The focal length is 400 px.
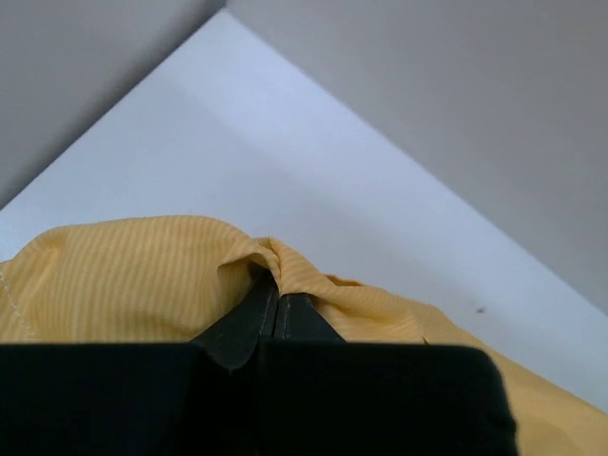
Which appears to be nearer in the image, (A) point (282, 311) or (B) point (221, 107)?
(A) point (282, 311)

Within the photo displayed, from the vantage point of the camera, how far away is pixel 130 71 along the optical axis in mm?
498

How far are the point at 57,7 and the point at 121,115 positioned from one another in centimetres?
15.5

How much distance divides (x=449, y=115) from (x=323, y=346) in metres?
0.531

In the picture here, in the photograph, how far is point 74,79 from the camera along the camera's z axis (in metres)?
0.416

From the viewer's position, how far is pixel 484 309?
22.91 inches

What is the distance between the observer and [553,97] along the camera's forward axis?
1.373ft

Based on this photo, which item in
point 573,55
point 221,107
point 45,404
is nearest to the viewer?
point 45,404

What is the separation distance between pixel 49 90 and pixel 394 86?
39.6 centimetres

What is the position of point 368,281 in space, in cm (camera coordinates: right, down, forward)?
(8.7, 7.2, 53.2)

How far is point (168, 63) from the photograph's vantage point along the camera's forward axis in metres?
0.529

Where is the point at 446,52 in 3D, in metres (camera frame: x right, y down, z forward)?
(0.159, -0.195, 0.444)

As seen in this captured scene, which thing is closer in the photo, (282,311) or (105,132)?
(282,311)

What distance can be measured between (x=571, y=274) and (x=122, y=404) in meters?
0.738

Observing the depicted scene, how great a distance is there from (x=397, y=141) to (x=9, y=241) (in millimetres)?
510

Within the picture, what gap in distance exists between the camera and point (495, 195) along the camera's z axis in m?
0.577

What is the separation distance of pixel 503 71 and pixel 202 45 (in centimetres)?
38.7

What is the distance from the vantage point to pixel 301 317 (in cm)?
9.8

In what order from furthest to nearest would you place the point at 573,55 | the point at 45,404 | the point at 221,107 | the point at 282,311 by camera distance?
the point at 221,107
the point at 573,55
the point at 282,311
the point at 45,404

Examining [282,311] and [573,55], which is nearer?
[282,311]

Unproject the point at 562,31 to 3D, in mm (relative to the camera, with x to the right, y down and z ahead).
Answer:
(237, -180, 367)

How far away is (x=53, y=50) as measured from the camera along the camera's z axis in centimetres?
36.6

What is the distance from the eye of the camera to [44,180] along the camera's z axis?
439 millimetres
